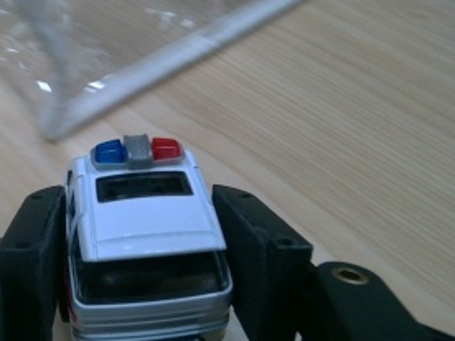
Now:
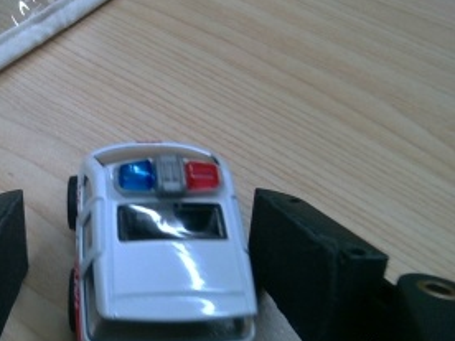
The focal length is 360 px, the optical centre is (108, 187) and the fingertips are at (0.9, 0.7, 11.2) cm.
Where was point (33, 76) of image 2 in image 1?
[200, 82]
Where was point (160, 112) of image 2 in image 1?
[312, 126]
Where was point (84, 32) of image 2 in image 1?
[241, 50]
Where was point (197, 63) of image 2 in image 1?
[340, 88]
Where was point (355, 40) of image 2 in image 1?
out of view
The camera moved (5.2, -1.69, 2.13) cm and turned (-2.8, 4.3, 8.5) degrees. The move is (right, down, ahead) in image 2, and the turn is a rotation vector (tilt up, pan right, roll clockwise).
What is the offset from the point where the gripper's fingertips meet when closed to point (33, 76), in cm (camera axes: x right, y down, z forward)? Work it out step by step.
In image 1: (200, 82)
Lens distortion: small
With the camera's turn undone = (200, 82) rotated by (2.8, -4.3, -8.5) degrees = (155, 54)
Disparity in x = 155 - 33 = 122 px
Pixels from centre = 155 - 108 = 47 px
Depth = (focal length × move right - pixels from centre × move ahead) / disparity = (360 × 5.2 - 47 × 2.13) / 122 = (1872 - 100.11) / 122 = 1771.89 / 122 = 14.5 cm
Right of the camera = (x - centre x) × depth / focal length = (33 - 108) × 14.5 / 360 = -3.0 cm
Down from the camera = (y - centre y) × depth / focal length = (76 - 187) × 14.5 / 360 = -4.5 cm
From the fingertips = (right, down, depth) - fingertips = (-3.0, -4.5, 14.5) - (0.9, 0.7, 11.2) = (-3.9, -5.2, 3.3) cm
Would the fingertips close on that exact spot? no
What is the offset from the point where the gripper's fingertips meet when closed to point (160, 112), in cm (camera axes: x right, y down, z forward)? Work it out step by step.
In image 1: (312, 126)
Lens distortion: small
With the camera's turn undone = (312, 126) rotated by (2.8, -4.3, -8.5) degrees = (268, 84)
Disparity in x = 268 - 160 = 108 px
Pixels from centre = 268 - 108 = 160 px
Depth = (focal length × move right - pixels from centre × move ahead) / disparity = (360 × 5.2 - 160 × 2.13) / 108 = (1872 - 340.8) / 108 = 1531.2 / 108 = 14.2 cm
Right of the camera = (x - centre x) × depth / focal length = (160 - 108) × 14.2 / 360 = 2.1 cm
Down from the camera = (y - centre y) × depth / focal length = (112 - 187) × 14.2 / 360 = -3.0 cm
From the fingertips = (right, down, depth) - fingertips = (2.1, -3.0, 14.2) - (0.9, 0.7, 11.2) = (1.2, -3.7, 3.0) cm
Would the fingertips close on that exact spot? no
